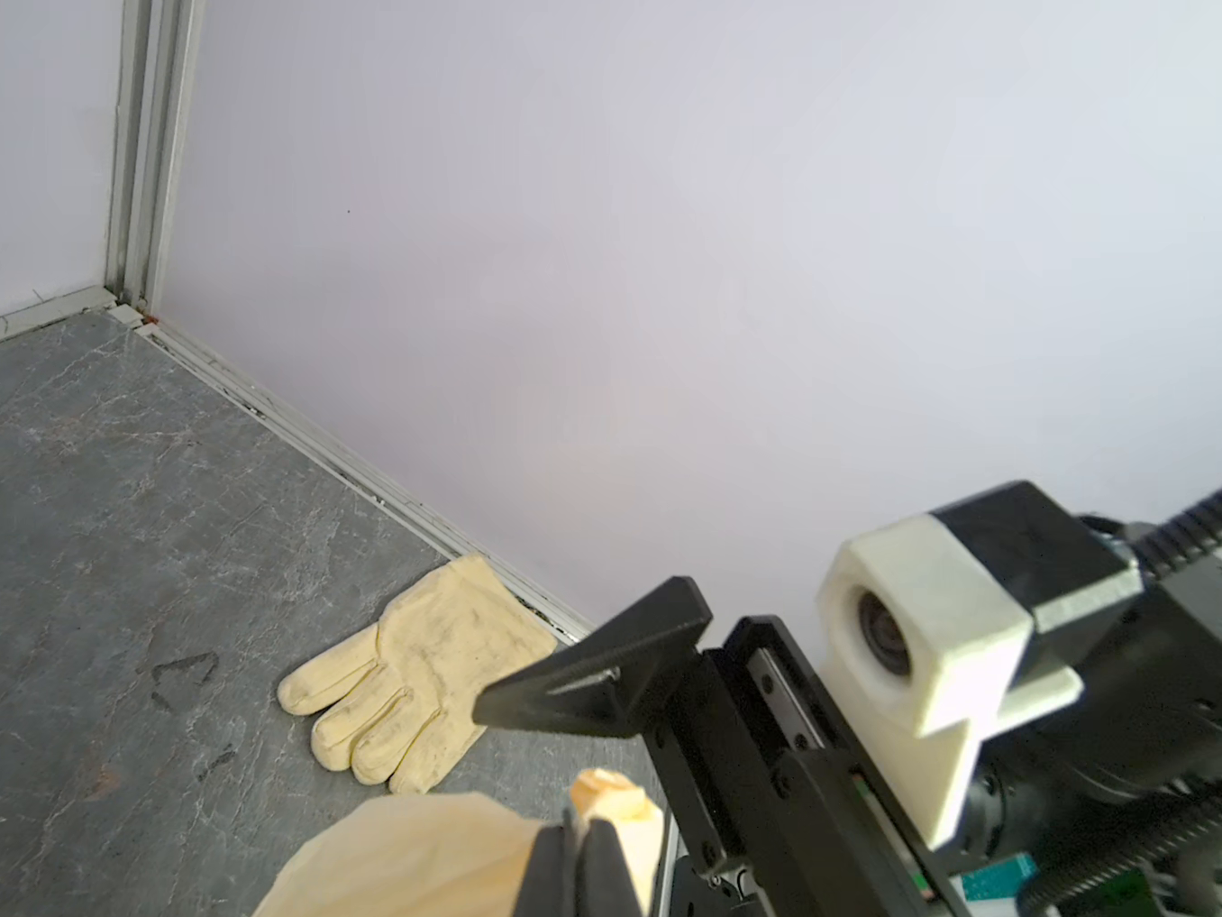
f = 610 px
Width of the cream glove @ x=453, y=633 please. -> about 0.13 meters
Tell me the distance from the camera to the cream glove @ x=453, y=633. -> about 0.57 meters
